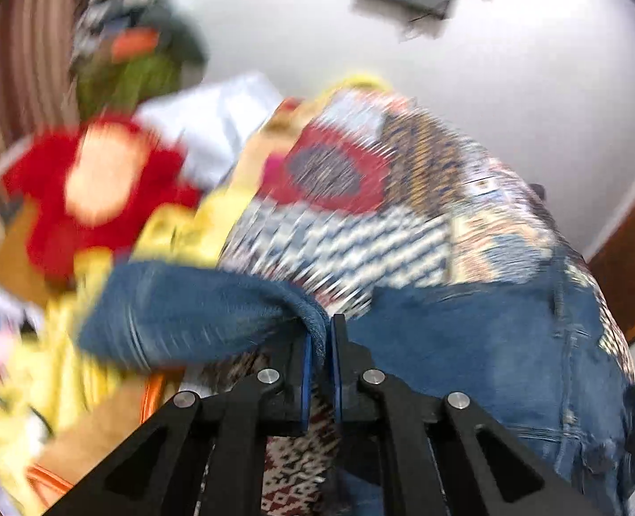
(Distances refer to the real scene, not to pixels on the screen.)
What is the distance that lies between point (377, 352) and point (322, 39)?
1360 mm

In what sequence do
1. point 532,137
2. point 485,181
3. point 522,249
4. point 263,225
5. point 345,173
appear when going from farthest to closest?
point 532,137, point 485,181, point 345,173, point 522,249, point 263,225

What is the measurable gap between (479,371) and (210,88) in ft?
2.85

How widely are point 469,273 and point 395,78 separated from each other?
1.21 m

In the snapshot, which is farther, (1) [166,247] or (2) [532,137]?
(2) [532,137]

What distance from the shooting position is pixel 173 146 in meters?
0.37

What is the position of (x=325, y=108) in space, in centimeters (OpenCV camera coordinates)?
(1.4, -28.4, 46.5)

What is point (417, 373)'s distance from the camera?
0.620ft

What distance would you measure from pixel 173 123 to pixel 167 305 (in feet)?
1.65

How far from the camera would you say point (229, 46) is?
1.05m

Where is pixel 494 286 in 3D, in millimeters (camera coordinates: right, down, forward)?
(198, 32, 259)

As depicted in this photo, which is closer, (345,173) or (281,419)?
(281,419)

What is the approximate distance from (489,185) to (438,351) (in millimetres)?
465

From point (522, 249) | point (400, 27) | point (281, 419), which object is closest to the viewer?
point (281, 419)

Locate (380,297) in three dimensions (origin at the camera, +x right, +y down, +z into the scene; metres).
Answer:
(0.059, 0.037, 0.253)

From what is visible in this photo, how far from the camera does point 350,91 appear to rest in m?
0.55

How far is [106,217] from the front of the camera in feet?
0.86

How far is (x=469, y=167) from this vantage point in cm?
48.8

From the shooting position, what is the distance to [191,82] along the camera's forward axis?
1.20 meters

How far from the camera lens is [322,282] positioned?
254mm

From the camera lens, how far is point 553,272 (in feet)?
0.77

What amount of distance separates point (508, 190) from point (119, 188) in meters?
0.76

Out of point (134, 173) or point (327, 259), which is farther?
point (134, 173)
